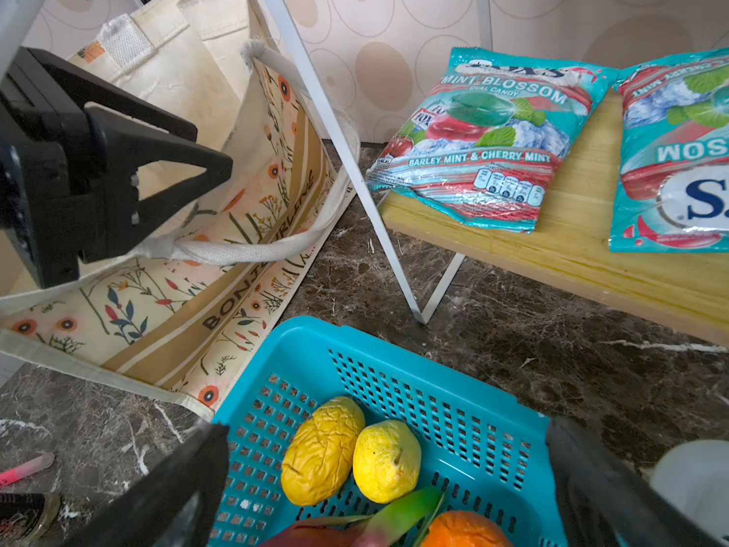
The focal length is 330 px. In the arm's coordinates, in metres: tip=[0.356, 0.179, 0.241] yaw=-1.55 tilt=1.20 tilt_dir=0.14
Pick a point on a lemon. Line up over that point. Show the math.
Lemon: pixel (386, 458)
Spot straight below the gripper: (460, 507)
Offset right in the image: about -0.048 m
Offset up in the image: about 0.029 m
Image right, in the arm's axes = (cos(yaw), sin(yaw)) = (cos(-1.55), sin(-1.55)) = (0.021, -1.000)
Image up, in the arm's axes = (-sin(yaw), cos(yaw)) = (1.000, 0.021)
Move = offset right * image right + offset up * image up = -0.048 * (0.021, -1.000) + 0.029 * (1.000, 0.021) = (0.028, 0.049) m
New position = tip + move = (0.356, 0.179) + (0.028, 0.049) = (0.384, 0.228) m
Distance to move = sqrt(0.028^2 + 0.049^2) = 0.056 m
Already lined up (within 0.02 m)? 0.056 >= 0.02, so no
